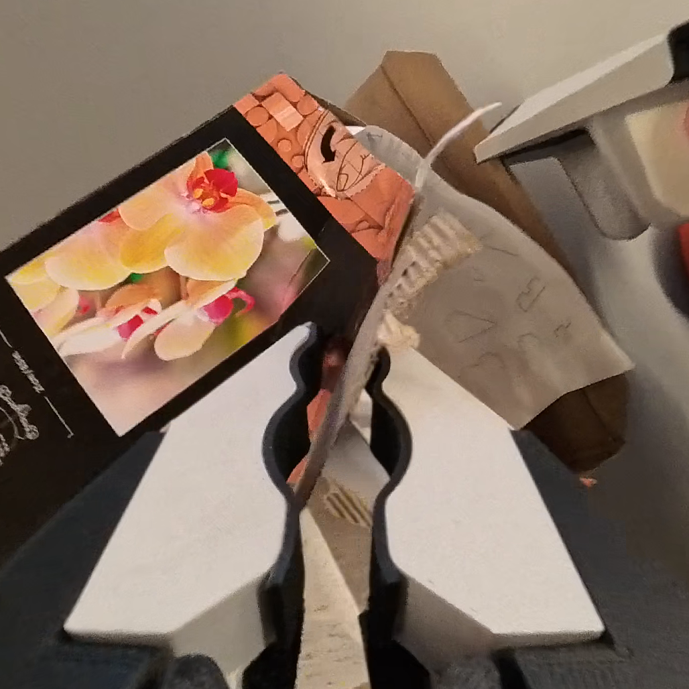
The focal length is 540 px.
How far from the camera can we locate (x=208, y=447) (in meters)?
0.091

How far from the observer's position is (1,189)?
0.244 meters

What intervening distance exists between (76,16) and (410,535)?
0.966ft

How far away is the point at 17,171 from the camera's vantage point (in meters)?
0.247

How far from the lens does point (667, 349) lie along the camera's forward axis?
0.289 metres

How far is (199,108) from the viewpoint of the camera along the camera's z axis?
10.53 inches

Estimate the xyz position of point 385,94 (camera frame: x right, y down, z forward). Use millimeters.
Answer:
(17, -98, 222)

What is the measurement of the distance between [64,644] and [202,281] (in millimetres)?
121

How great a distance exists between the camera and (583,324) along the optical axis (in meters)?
0.201

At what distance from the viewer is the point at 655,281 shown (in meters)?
0.295

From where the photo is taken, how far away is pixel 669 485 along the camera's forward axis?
0.901 feet

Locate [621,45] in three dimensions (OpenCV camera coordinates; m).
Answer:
(0.159, -0.168, 0.319)

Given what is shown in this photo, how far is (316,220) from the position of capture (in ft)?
0.580

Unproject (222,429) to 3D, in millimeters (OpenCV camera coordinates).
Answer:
(-22, 16, 96)
